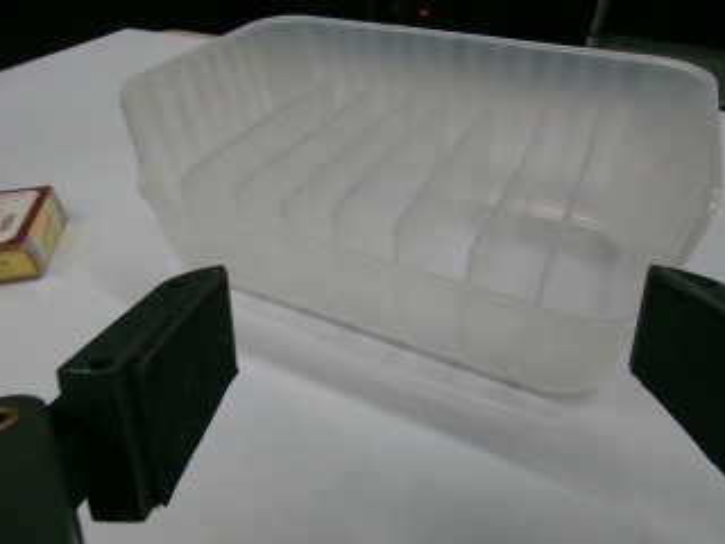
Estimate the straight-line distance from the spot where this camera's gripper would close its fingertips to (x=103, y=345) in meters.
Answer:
0.07

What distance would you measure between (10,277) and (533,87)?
0.939ft

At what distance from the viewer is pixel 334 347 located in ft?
0.72

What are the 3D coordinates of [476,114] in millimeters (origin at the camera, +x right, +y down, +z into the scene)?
(63, -86, 266)

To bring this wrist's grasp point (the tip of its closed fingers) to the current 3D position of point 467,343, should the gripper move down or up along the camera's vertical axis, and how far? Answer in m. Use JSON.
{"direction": "down", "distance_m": 0.021}

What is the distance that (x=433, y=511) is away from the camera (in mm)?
165

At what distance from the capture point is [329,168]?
22.2 centimetres

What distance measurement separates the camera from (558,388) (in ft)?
0.60

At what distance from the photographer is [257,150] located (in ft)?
0.83

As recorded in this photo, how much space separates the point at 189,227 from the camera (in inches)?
8.97

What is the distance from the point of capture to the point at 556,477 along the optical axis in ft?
0.56

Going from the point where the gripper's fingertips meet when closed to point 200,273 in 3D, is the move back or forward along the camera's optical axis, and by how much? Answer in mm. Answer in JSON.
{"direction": "back", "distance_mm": 19}

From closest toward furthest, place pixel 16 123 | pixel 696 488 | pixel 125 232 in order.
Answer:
pixel 696 488 < pixel 125 232 < pixel 16 123

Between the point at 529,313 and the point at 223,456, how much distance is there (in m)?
0.12

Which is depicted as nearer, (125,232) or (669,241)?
(669,241)

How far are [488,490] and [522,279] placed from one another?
0.362 feet

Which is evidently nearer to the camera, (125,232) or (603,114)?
(603,114)

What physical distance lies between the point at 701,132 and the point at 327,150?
16.4 centimetres

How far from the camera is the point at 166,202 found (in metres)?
0.22

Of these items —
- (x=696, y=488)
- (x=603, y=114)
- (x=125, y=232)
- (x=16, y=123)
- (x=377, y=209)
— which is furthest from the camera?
(x=16, y=123)

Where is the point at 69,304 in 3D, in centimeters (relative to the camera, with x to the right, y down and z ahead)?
(-14.5, 1.6, 25.1)

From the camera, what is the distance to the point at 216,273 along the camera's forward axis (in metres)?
0.09

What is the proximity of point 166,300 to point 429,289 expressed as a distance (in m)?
0.11

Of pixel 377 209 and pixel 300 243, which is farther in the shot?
pixel 377 209

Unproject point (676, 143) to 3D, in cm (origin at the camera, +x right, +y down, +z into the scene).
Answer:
(14.2, -5.8, 21.3)

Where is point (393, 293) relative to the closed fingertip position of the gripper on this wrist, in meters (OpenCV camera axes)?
(-0.003, 0.002, 0.077)

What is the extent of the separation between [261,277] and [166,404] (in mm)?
160
